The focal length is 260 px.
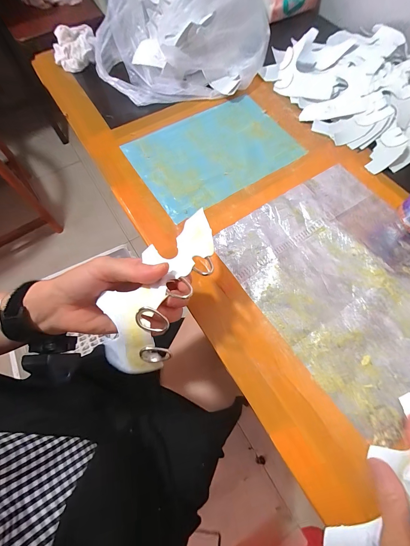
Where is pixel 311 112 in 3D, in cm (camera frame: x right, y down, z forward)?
(18.1, -27.3, 43.7)

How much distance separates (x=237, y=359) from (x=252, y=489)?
807 mm

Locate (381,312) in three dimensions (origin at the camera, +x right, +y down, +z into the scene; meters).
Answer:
(0.205, 0.046, 0.298)

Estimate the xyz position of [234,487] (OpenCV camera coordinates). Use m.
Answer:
(0.094, 0.688, 0.824)

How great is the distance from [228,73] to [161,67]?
0.417ft

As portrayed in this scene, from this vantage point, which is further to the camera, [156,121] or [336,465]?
[156,121]

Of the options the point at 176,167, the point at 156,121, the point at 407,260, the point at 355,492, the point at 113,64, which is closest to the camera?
the point at 355,492

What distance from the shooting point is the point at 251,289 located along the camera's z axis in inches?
12.29

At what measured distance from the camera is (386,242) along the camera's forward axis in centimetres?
33.7

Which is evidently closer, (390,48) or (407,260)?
(407,260)

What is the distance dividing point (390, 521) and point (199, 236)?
0.278 meters

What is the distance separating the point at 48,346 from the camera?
260 millimetres

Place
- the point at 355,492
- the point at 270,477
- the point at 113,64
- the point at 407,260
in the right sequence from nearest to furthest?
the point at 355,492 < the point at 407,260 < the point at 113,64 < the point at 270,477

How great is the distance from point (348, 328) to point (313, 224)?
14.0cm

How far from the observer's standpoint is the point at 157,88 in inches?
17.62

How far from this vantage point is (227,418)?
40.5cm

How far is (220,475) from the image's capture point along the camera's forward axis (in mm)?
839

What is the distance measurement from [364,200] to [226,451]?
86.7 cm

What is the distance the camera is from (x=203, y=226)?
0.805 ft

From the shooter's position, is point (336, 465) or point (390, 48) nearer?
point (336, 465)

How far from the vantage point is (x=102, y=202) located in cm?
161.6

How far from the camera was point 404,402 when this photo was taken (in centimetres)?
25.9

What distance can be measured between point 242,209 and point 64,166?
1439 millimetres
